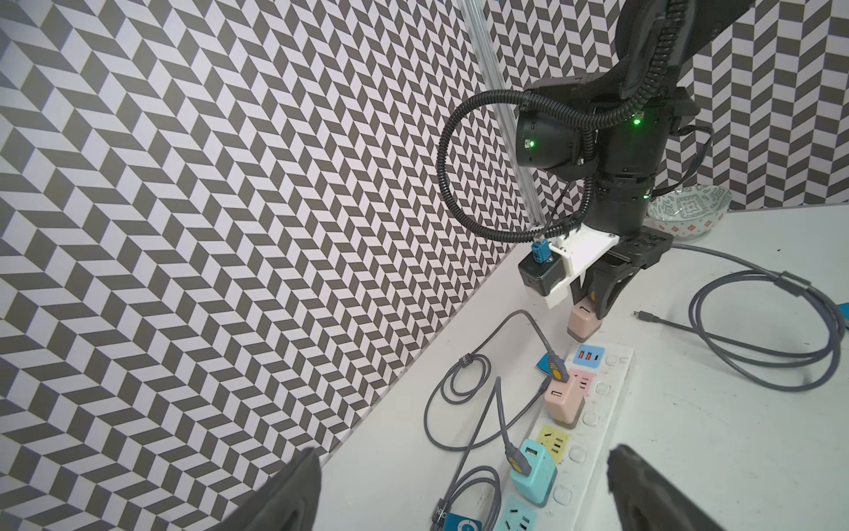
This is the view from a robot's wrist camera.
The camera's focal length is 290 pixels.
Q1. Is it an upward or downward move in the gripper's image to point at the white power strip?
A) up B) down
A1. B) down

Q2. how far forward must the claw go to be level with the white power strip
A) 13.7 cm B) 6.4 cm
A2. A) 13.7 cm

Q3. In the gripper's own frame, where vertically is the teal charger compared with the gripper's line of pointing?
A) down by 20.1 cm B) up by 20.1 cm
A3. A) down by 20.1 cm

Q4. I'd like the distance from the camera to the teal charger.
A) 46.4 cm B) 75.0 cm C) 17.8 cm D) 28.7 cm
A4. D) 28.7 cm

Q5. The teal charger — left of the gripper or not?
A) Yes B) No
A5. B) No

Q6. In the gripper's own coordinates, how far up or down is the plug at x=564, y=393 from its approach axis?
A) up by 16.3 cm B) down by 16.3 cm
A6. B) down by 16.3 cm

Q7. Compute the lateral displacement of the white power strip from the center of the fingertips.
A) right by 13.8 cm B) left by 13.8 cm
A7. A) right by 13.8 cm

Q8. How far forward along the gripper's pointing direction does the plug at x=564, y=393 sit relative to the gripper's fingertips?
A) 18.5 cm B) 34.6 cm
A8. A) 18.5 cm

